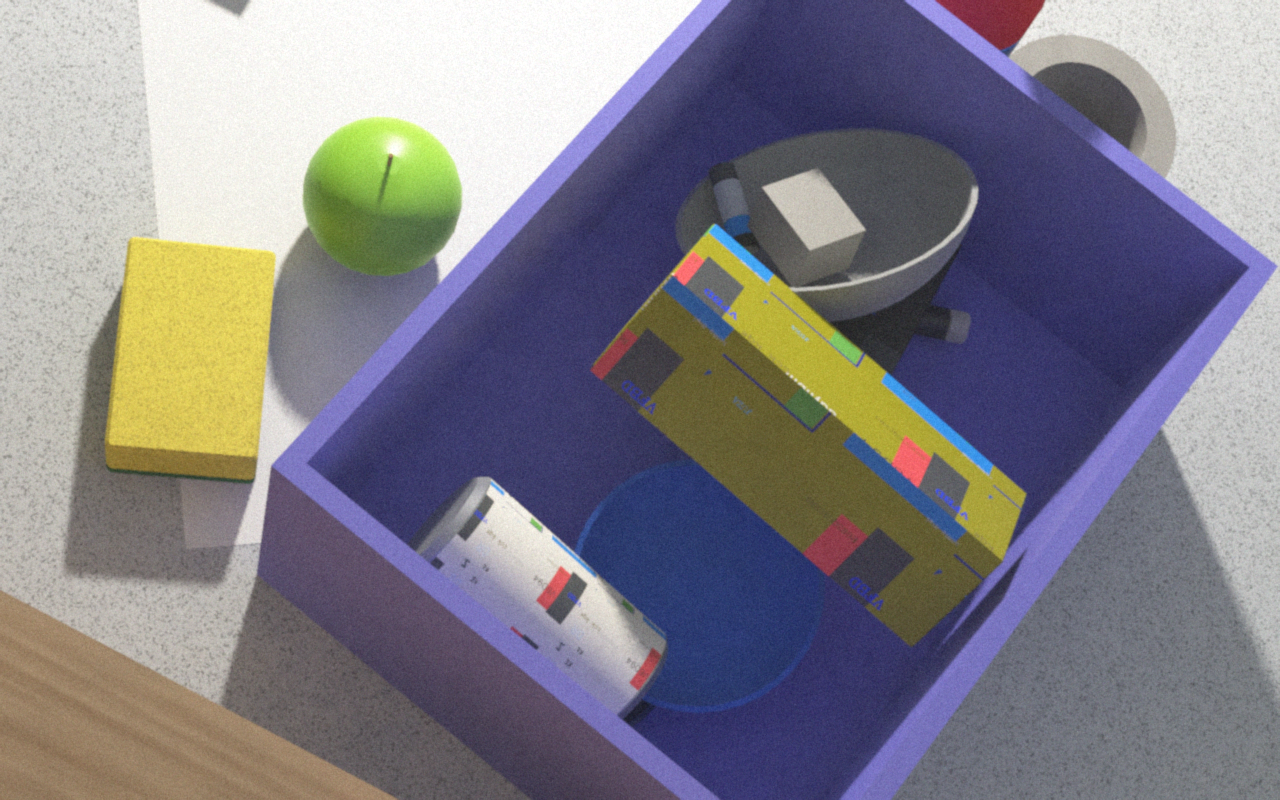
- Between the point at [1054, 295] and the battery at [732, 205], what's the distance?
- 193 mm
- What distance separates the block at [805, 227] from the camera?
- 1177 mm
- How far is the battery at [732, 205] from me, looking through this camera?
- 1215 mm
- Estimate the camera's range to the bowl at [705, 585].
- 1185 mm
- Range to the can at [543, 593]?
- 1072 mm
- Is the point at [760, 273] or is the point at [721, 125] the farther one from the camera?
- the point at [721, 125]
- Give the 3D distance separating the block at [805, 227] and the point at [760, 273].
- 64 mm
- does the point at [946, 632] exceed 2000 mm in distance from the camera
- no
